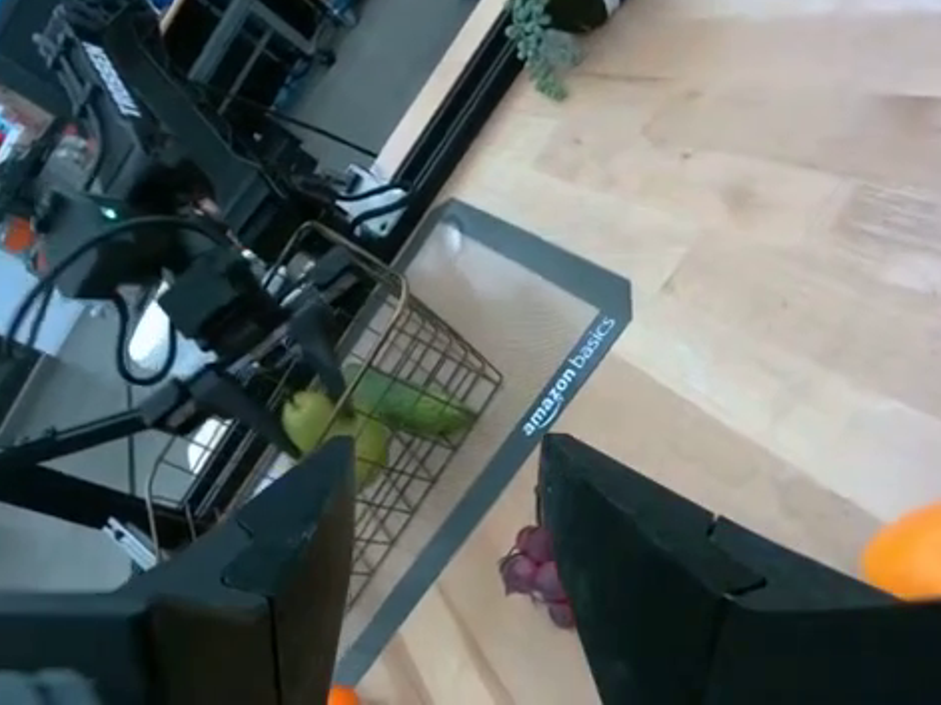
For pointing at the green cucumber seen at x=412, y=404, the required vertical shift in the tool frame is down.
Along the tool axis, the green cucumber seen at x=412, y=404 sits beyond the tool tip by 33.3 cm.
